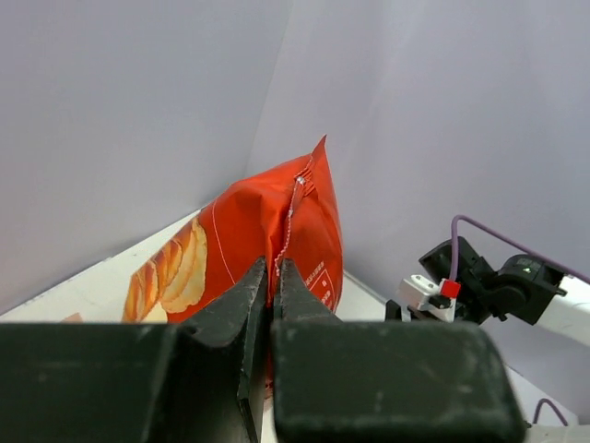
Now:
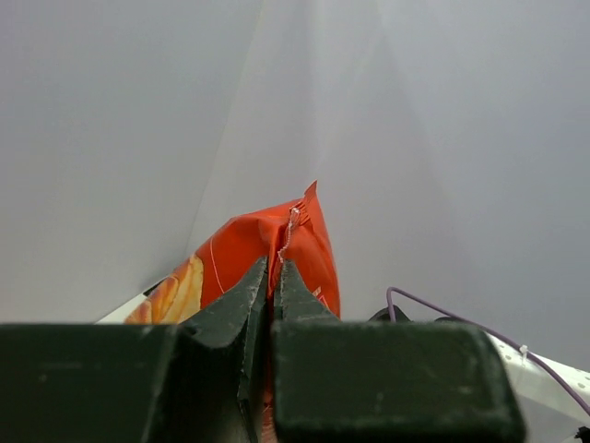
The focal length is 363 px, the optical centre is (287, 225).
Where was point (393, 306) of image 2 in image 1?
[457, 238]
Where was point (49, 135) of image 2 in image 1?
[79, 29]
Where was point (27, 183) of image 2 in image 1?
[63, 83]
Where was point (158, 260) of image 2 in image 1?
[212, 178]
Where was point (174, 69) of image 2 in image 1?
out of view
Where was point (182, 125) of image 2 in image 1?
[232, 26]
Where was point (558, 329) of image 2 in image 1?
out of view
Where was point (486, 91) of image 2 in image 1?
out of view
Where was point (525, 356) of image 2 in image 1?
out of view
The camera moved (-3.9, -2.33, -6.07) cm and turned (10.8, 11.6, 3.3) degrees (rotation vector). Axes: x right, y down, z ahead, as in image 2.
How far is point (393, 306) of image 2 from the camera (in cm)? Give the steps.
In image 1: (457, 238)
Lens distortion: small
Corrected for the turn = (457, 238) rotated by (-10.8, -11.6, -3.3) degrees = (379, 297)
Shift in x = 379 − 393 = -14 px
Pixels from centre = 379 − 287 = 92 px
Depth = (focal length × move right − pixels from centre × move ahead) ÷ shift = (363 × (-3.9) − 92 × (-6.07)) ÷ (-14) = (-1415.7 − (-558.44)) ÷ (-14) = -857.26 ÷ (-14) = 61.2 cm
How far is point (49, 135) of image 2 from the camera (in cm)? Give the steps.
In image 1: (79, 29)
Lens distortion: small
Corrected for the turn = (79, 29) rotated by (-10.8, -11.6, -3.3) degrees = (-20, 103)
Shift in x = -20 − 49 = -69 px
Pixels from centre = -20 − 287 = -307 px
Depth = (focal length × move right − pixels from centre × move ahead) ÷ shift = (363 × (-3.9) − (-307) × (-6.07)) ÷ (-69) = (-1415.7 − 1863.49) ÷ (-69) = -3279.19 ÷ (-69) = 47.5 cm
